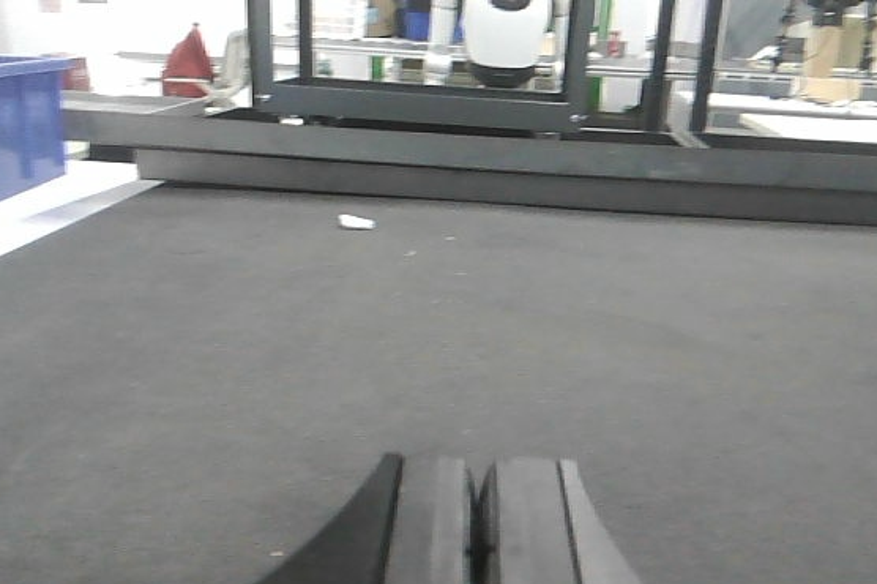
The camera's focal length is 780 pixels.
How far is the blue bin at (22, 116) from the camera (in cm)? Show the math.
Physical size ≈ 15.5 cm
Edges: (22, 57), (22, 191)
Apparent size = 191 - 57 = 134 px
Distance from the camera = focal length · physical size / apparent size = 780 · 15.5 / 134 = 90.2 cm
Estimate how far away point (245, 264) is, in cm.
71.1
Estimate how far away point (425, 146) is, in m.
0.967
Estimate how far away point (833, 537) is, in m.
0.366
